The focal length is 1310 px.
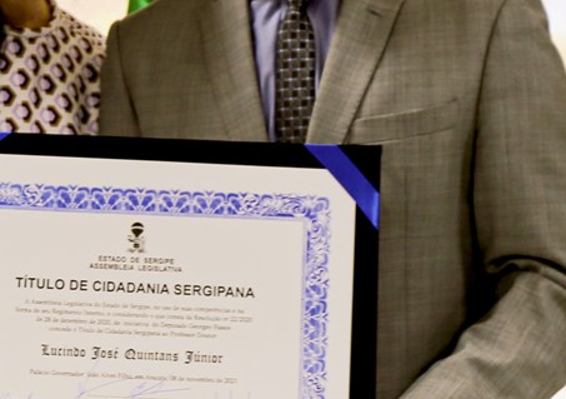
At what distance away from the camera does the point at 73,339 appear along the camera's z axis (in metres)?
1.48

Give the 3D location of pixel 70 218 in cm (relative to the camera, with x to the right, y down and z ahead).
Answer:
(-24, 2, 147)

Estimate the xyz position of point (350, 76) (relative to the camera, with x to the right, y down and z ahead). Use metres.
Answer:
(0.08, -0.15, 1.62)

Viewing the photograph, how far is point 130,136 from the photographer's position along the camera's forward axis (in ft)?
5.19

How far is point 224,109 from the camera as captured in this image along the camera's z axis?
5.41 feet

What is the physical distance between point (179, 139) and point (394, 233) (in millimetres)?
295

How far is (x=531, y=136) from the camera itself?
1601 millimetres

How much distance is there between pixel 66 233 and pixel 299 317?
0.91 feet

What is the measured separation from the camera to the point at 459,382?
59.7 inches

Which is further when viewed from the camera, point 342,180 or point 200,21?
point 200,21

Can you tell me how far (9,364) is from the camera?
1477mm

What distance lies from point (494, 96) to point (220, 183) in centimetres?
38

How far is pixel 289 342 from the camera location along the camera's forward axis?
4.82 ft

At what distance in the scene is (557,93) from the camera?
1.63 metres

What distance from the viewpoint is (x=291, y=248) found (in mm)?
1468

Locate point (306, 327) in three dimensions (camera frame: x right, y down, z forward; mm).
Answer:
(26, 141, 1470)

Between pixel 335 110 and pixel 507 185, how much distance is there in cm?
23

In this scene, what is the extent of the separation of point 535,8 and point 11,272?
2.41 ft

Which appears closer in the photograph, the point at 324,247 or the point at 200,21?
the point at 324,247

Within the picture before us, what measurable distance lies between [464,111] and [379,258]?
0.68 ft

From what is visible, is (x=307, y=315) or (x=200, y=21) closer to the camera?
(x=307, y=315)
